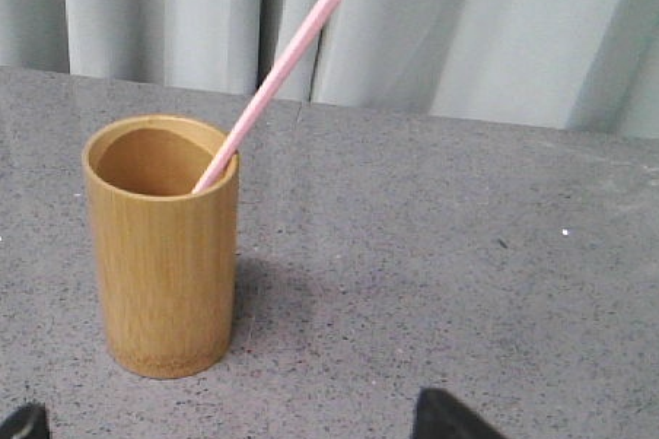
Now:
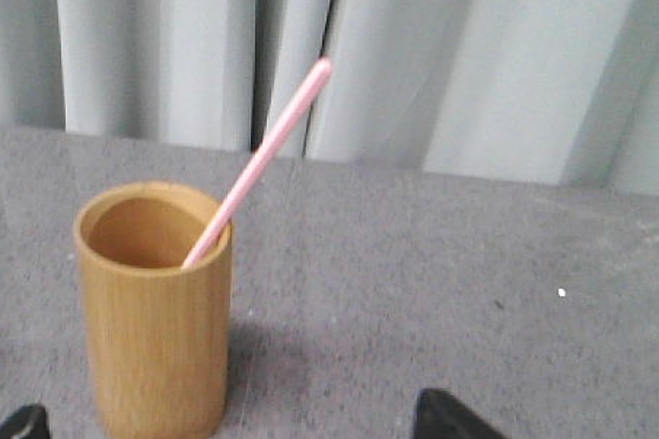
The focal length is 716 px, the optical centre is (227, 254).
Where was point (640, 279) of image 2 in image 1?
[643, 219]
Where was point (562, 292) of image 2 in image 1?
[565, 232]
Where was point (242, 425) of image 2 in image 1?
[248, 353]
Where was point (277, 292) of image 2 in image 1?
[282, 230]
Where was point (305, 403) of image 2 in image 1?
[309, 333]
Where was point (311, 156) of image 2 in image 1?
[317, 100]
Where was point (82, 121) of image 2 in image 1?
[87, 65]
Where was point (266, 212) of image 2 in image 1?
[271, 154]
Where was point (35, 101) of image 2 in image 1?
[40, 44]
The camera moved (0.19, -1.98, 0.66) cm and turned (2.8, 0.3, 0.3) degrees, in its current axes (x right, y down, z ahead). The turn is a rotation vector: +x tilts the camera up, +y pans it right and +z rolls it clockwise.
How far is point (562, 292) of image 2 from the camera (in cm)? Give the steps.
Same point in image 1: (565, 232)
Lens distortion: small
Corrected for the turn = (565, 232) rotated by (-2.8, -0.3, -0.3) degrees = (560, 265)
Shift in y = 265 - 292 = -27 px
Pixels from centre = 265 - 254 = 11 px
Depth = (focal length * move down - pixels from centre * move ahead) / shift = (716 * (-1.98) - 11 * 0.66) / (-27) = (-1417.68 - 7.26) / (-27) = -1424.94 / (-27) = 52.8 cm
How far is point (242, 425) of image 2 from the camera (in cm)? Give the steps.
Same point in image 1: (248, 353)
Lens distortion: small
Corrected for the turn = (248, 353) rotated by (-2.8, -0.3, -0.3) degrees = (245, 389)
Shift in y = 389 - 425 = -36 px
Pixels from centre = 389 - 254 = 135 px
Depth = (focal length * move down - pixels from centre * move ahead) / shift = (716 * (-1.98) - 135 * 0.66) / (-36) = (-1417.68 - 89.1) / (-36) = -1506.78 / (-36) = 41.9 cm
